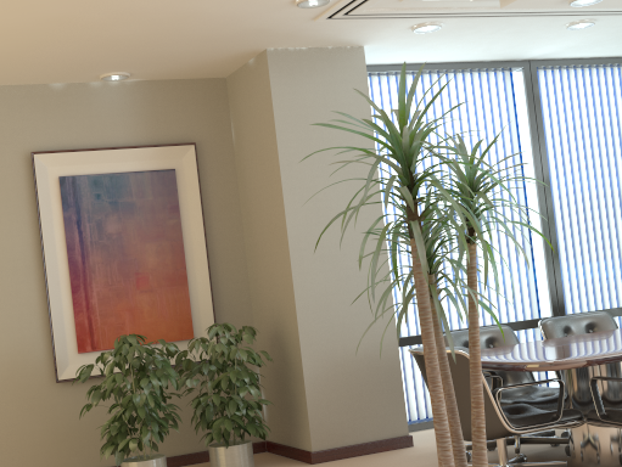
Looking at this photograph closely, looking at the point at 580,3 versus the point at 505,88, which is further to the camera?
the point at 505,88

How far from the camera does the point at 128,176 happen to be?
326 inches

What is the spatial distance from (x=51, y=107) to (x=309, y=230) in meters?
2.19

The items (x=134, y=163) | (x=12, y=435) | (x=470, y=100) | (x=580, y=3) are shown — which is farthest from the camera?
(x=470, y=100)

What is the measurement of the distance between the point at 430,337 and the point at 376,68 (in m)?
5.33

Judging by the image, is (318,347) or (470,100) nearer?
(318,347)

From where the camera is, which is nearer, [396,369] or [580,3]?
[580,3]

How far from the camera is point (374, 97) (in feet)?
29.6

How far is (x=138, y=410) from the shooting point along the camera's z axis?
7125mm

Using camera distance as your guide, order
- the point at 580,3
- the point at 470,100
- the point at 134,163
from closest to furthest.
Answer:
the point at 580,3, the point at 134,163, the point at 470,100

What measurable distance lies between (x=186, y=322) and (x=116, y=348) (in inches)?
47.9

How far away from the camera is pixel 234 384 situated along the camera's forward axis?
764 centimetres

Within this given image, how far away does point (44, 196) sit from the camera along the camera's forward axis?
8.02 meters

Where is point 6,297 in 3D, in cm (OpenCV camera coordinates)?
(-226, 48, 789)

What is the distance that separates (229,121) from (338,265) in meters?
1.63

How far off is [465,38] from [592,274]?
8.94ft

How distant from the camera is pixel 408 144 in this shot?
3875 mm

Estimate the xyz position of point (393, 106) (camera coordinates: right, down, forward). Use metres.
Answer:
(0.69, -1.07, 9.09)

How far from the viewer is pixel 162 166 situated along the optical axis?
27.6ft

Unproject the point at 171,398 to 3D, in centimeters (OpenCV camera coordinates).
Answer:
(-101, 119, 768)

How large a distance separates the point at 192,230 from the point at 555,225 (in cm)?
335

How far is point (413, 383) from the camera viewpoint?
8958mm

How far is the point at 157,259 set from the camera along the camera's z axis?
8.32 meters
